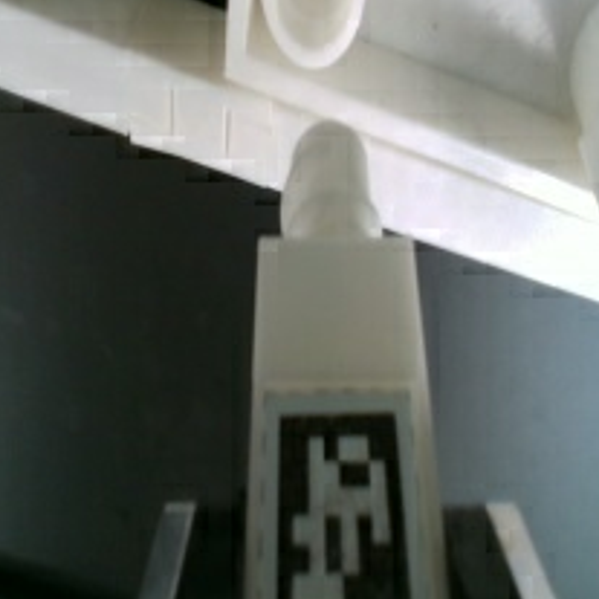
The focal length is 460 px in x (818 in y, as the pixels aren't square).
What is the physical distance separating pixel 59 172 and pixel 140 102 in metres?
0.080

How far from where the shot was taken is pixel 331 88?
158mm

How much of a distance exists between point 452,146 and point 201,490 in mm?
228

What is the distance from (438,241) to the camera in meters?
0.180

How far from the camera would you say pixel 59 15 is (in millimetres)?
155

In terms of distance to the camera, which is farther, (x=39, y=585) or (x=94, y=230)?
(x=39, y=585)

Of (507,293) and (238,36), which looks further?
(507,293)

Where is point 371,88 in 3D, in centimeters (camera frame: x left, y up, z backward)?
(-2.6, 4.2, -16.3)

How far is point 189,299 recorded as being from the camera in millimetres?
245

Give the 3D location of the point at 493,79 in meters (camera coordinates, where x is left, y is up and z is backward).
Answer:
(-0.076, 0.048, -0.178)

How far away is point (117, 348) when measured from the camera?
0.266 meters

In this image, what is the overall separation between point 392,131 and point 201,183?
93mm

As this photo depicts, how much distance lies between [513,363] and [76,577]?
0.354 meters

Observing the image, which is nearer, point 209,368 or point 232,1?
point 232,1

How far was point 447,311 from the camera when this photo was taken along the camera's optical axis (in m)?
0.232

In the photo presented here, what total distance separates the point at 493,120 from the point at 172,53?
11.8cm

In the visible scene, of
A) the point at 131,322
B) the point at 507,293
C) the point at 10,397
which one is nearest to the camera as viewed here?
the point at 507,293

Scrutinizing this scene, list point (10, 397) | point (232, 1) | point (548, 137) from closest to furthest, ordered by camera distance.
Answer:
point (232, 1) < point (548, 137) < point (10, 397)

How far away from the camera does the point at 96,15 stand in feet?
0.525

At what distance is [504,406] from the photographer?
26.0cm

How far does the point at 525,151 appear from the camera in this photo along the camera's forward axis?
16.6cm

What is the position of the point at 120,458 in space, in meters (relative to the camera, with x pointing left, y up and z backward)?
(0.121, -0.061, -0.312)

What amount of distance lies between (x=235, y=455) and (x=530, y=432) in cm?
18.1
